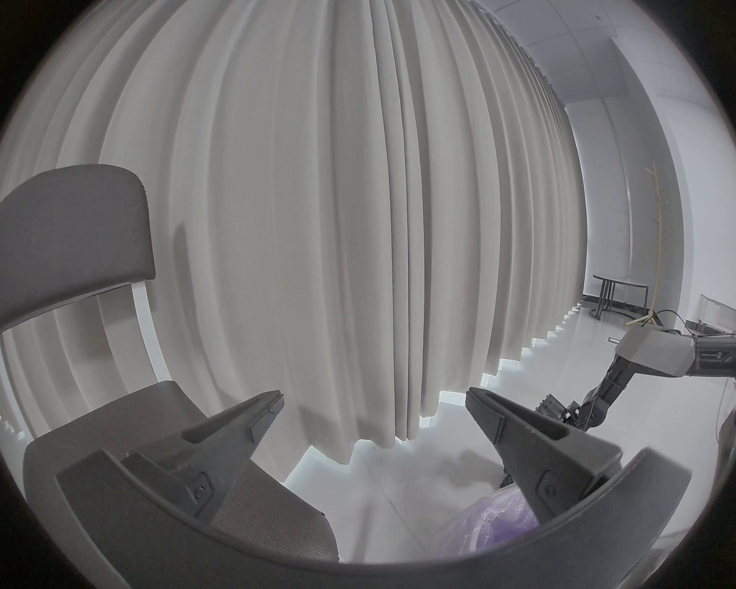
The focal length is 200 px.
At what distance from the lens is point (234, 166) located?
287mm

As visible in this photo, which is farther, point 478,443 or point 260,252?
point 478,443

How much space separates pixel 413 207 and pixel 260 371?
49.6 cm

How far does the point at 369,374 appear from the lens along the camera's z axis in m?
0.483

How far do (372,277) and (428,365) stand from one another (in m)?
0.362

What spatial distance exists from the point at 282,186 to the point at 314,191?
0.248ft

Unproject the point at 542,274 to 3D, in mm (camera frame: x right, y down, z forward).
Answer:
(1076, -134, 976)

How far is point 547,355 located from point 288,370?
4.602 ft

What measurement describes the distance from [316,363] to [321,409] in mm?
139

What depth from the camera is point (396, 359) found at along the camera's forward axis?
0.483m

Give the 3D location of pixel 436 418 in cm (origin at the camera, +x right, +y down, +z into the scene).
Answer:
(26.2, 47.2, 66.9)

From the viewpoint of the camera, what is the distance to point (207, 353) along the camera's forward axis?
32.1 cm

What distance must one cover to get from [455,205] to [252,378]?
2.359 feet

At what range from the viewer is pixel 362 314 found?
457mm

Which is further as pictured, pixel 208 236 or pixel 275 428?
pixel 275 428

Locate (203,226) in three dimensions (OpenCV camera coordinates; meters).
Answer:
(-0.280, -0.118, 0.263)

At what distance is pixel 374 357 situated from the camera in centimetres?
46.2

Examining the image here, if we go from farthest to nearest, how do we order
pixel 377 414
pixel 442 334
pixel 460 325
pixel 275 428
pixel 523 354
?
pixel 523 354, pixel 460 325, pixel 442 334, pixel 377 414, pixel 275 428

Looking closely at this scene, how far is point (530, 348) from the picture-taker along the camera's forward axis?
105.5 centimetres

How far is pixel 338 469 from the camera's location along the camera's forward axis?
0.477m

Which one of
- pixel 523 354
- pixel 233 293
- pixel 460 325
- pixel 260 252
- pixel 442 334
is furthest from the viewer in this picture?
pixel 523 354

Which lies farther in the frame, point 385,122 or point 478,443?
point 478,443

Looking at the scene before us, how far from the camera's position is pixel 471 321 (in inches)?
26.59
